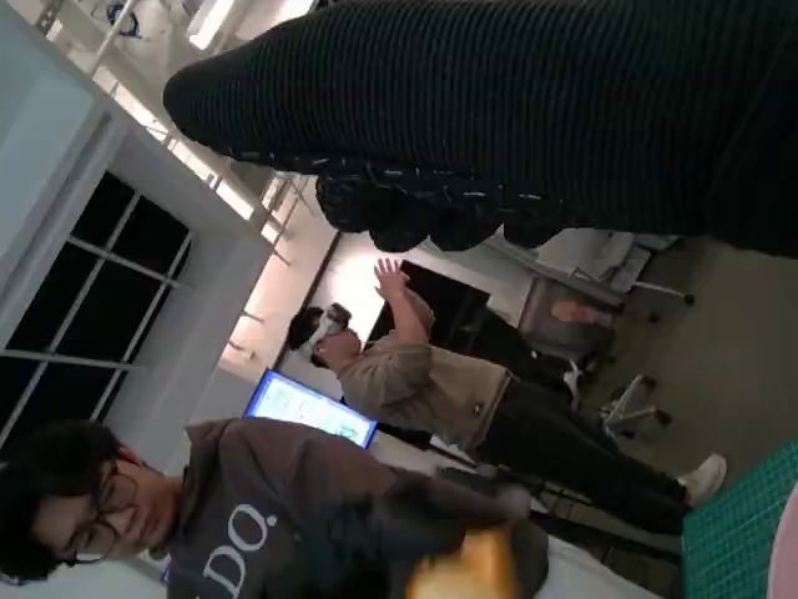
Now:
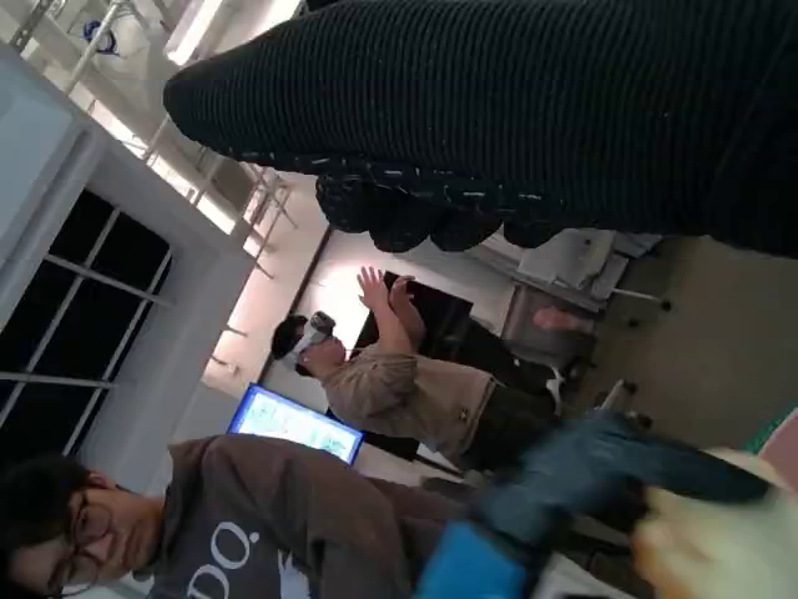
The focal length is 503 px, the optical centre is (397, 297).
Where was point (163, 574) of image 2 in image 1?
[180, 553]
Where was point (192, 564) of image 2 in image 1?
[209, 545]
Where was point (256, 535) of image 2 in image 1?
[273, 519]
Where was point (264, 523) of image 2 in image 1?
[282, 507]
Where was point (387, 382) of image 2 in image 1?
[402, 372]
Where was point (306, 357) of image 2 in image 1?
[321, 348]
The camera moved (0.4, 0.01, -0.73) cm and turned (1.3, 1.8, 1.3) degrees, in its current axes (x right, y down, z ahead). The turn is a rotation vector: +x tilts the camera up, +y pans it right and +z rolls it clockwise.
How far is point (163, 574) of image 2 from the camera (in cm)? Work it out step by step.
In image 1: (180, 553)
Lens distortion: small
Without the rotation = (180, 553) rotated by (-1.3, -1.8, -1.3) degrees = (164, 577)
Parallax in y = 577 - 574 = 3 px, too small to triangulate
Depth ~ 71.1 cm
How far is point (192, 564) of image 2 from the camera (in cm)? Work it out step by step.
In image 1: (209, 545)
Lens distortion: small
Without the rotation = (209, 545) rotated by (-1.3, -1.8, -1.3) degrees = (194, 567)
Parallax in y = 567 - 564 = 3 px, too small to triangulate
Depth ~ 69.1 cm
